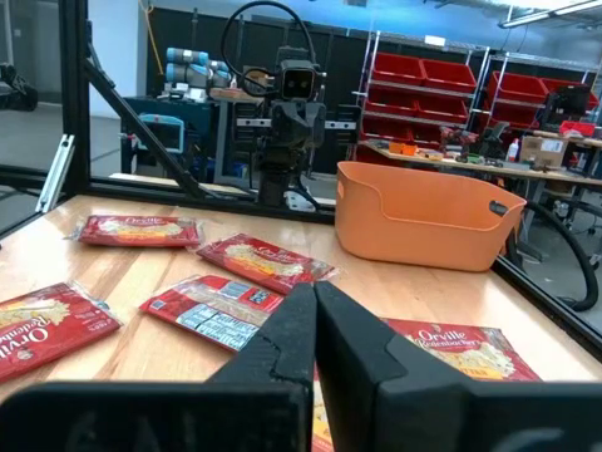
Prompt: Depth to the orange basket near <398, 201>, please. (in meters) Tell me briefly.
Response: Depth: 0.727 metres.

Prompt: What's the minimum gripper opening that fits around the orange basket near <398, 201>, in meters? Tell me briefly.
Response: Approximately 0.254 metres.

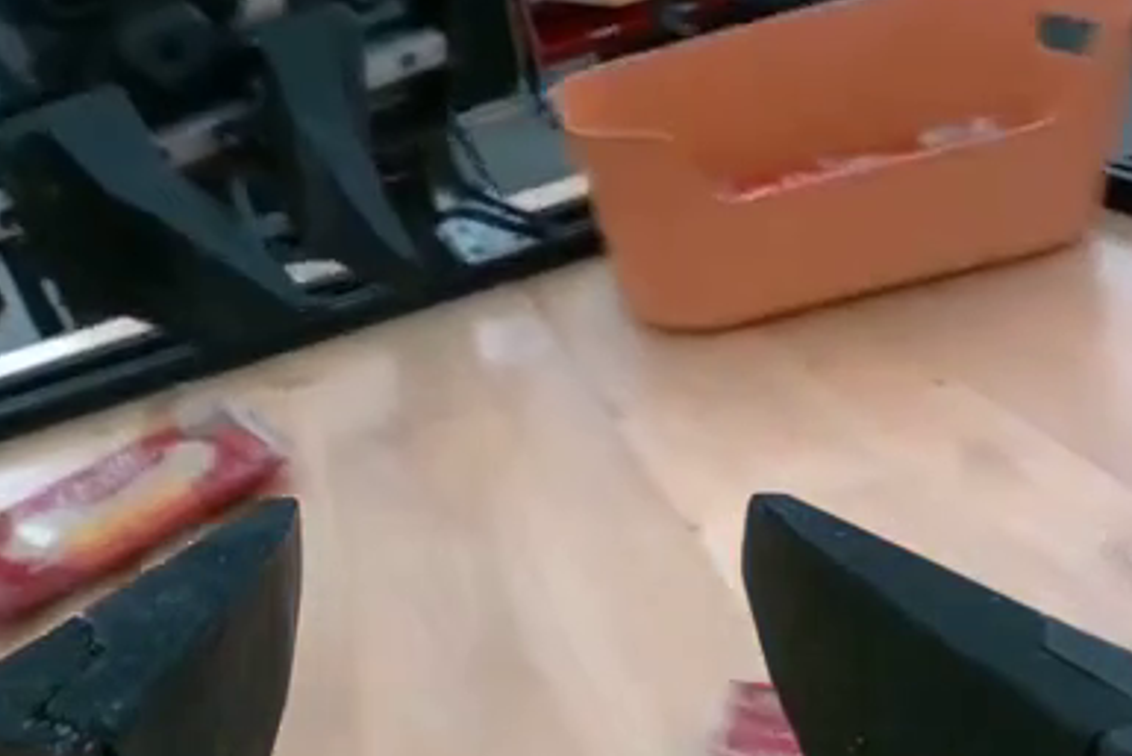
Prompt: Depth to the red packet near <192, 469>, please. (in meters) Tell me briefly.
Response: Depth: 0.482 metres.

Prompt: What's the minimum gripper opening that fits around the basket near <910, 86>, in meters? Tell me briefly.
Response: Approximately 0.250 metres.

